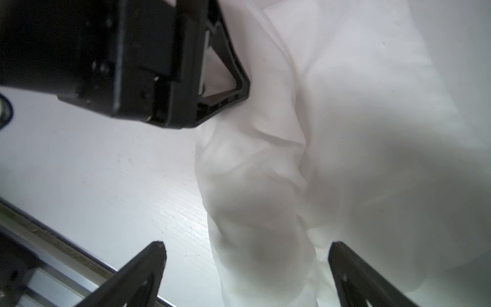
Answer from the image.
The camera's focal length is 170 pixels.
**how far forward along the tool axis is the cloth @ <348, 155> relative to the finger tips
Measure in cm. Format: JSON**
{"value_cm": 11.0}

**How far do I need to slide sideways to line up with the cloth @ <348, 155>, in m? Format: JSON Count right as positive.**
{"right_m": 0.115}

